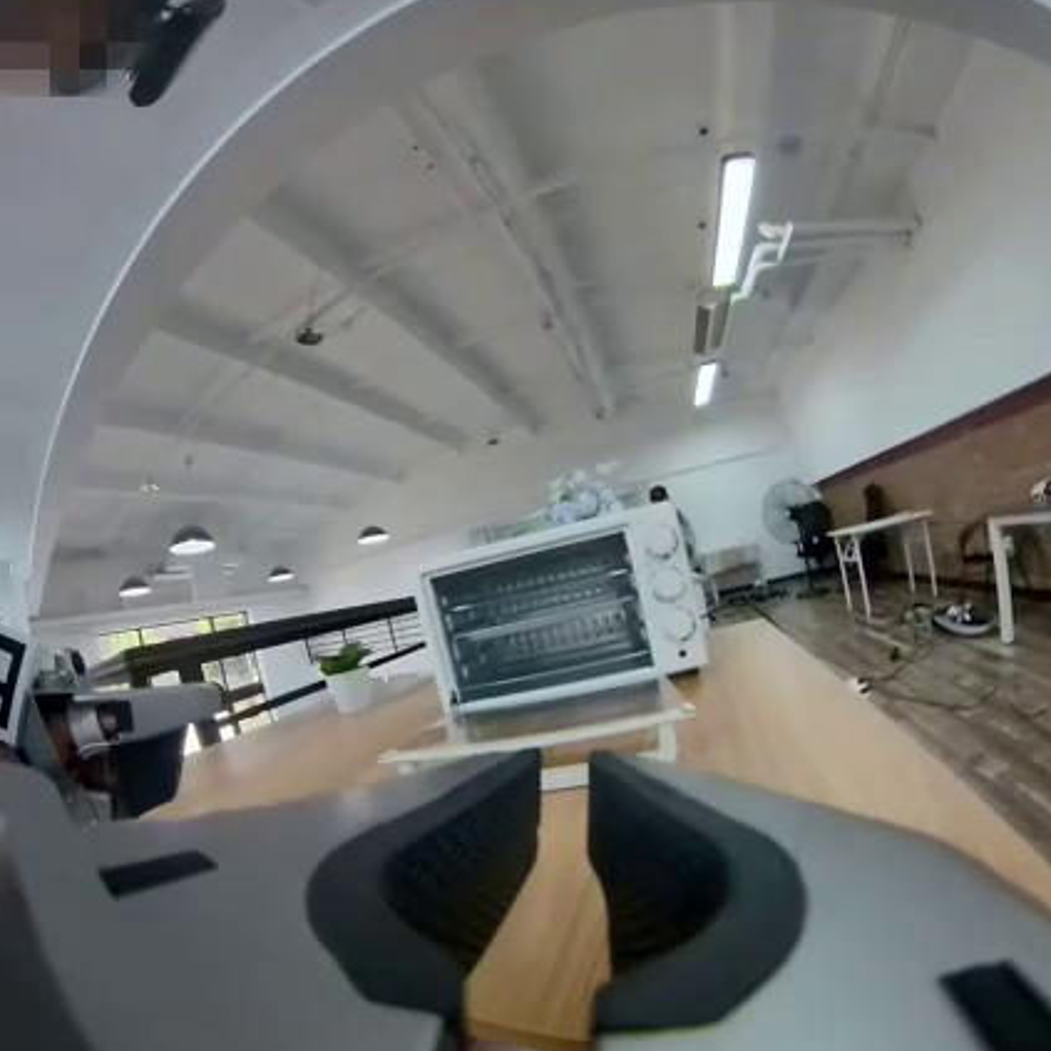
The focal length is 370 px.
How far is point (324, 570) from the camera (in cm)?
659.1
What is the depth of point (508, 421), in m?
6.002
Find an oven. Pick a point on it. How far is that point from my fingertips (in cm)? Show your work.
Where the fingertips would meet: at (539, 741), depth ≈ 10.7 cm
Oven: at (592, 605), depth ≈ 57.5 cm
Forward = object depth − fingertip depth = 57.5 − 10.7 = 46.8 cm
Right of the fingertips ≈ 5.4 cm
Down from the fingertips ≈ 0.8 cm
Straight-line distance = √(forward² + right² + down²) = √(46.8² + 5.4² + 0.8²) = 47.1 cm
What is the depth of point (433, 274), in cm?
262.1
